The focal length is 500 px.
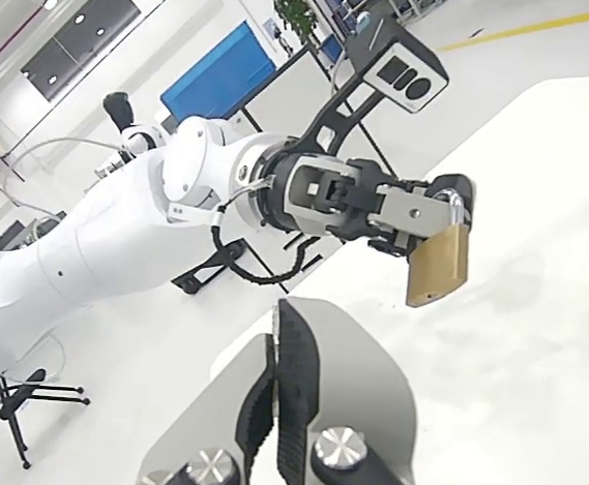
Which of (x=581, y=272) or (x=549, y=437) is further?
(x=581, y=272)

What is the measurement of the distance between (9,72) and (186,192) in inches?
268.70

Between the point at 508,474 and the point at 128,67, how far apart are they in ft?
22.160

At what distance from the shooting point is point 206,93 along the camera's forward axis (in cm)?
234.1

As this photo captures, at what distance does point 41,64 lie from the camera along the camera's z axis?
6.111m

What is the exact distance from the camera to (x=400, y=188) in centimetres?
33.0

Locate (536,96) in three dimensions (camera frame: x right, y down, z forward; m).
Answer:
(0.301, -0.177, 0.666)

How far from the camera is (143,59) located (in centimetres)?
631.2

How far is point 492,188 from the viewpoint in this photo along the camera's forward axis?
55.6 cm

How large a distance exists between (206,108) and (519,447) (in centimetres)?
226.1

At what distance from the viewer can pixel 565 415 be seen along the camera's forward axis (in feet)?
0.926

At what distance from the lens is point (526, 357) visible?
339mm

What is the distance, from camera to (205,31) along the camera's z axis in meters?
6.455

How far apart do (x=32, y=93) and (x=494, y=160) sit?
6.712m

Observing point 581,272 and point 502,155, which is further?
point 502,155

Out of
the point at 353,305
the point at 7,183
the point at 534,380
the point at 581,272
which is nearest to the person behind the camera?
the point at 534,380

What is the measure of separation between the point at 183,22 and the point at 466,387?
679.6 centimetres

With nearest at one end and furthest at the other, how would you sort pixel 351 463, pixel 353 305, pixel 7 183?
pixel 351 463 → pixel 353 305 → pixel 7 183

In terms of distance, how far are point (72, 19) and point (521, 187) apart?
22.411 ft

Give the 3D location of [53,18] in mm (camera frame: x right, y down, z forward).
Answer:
(-2835, -2672, 6056)

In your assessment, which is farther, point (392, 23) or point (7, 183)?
point (7, 183)

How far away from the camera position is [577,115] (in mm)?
558

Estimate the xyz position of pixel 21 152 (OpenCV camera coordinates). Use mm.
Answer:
(-3282, -1123, 5960)
